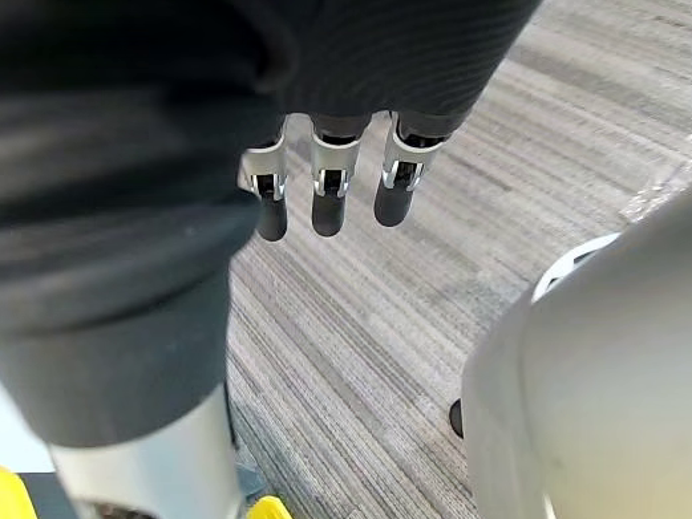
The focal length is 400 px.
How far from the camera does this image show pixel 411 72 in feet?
0.23

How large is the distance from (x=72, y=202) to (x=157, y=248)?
11 millimetres

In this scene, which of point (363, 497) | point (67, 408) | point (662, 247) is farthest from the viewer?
point (363, 497)

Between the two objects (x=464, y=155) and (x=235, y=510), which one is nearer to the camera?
(x=235, y=510)

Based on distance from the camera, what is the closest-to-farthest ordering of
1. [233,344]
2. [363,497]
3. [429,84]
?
[429,84]
[363,497]
[233,344]

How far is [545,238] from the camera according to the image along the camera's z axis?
0.57 metres

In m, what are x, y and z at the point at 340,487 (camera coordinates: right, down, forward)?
(-0.009, 0.322, 0.572)

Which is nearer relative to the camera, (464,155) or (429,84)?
(429,84)

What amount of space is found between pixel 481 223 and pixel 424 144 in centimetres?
50.7

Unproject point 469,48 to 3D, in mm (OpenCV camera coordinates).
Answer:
(21, -36, 70)

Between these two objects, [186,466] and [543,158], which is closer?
[186,466]

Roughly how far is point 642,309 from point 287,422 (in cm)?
58.8

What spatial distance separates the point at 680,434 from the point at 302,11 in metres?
0.13

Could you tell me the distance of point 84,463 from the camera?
5.8 centimetres

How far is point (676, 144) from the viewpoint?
0.55 meters

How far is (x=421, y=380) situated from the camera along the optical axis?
22.63 inches

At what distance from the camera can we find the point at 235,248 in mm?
62

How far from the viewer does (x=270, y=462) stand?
61.9 centimetres

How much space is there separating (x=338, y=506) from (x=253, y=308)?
0.33 metres

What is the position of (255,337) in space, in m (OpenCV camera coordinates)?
(-0.160, 0.138, 0.692)

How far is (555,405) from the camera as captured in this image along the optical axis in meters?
0.13

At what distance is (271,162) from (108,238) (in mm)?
92

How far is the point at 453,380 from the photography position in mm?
561
